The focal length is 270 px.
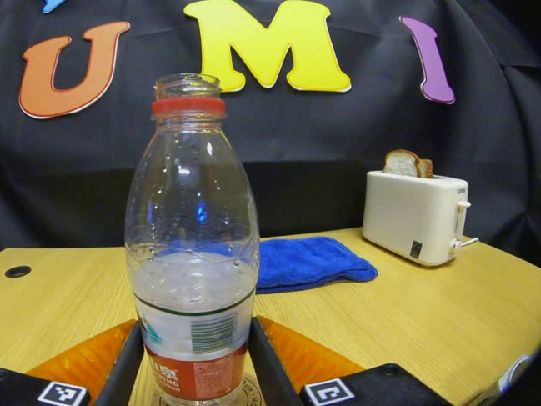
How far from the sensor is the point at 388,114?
0.51 m

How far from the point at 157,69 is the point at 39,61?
0.33m

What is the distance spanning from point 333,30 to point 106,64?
50.1 cm

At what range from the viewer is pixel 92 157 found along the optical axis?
16.41 inches

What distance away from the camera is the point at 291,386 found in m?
0.08

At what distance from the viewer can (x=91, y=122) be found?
0.41 m

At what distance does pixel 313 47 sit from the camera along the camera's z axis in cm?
46.4

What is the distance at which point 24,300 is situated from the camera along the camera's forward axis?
21.7cm

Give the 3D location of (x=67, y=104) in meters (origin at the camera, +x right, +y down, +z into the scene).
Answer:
(-0.396, -0.245, 0.396)

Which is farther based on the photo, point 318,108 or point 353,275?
point 318,108

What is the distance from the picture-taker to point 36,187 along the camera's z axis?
0.40 m

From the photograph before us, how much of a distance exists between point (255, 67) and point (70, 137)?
1.303 ft

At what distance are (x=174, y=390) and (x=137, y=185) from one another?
0.13 metres

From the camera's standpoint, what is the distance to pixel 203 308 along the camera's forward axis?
9.4cm

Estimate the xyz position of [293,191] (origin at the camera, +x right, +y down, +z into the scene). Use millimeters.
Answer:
(45, -25, 501)

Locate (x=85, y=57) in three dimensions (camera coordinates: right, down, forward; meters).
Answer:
(-0.369, -0.378, 0.396)

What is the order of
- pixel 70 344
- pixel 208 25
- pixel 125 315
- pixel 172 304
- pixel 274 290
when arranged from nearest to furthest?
pixel 172 304, pixel 70 344, pixel 125 315, pixel 274 290, pixel 208 25

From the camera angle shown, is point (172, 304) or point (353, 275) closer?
point (172, 304)

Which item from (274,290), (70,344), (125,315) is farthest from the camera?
(274,290)

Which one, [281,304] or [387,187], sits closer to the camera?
[281,304]

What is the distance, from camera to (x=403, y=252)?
40.5 cm

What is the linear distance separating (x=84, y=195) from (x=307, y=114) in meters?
0.47

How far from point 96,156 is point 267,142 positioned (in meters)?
0.33
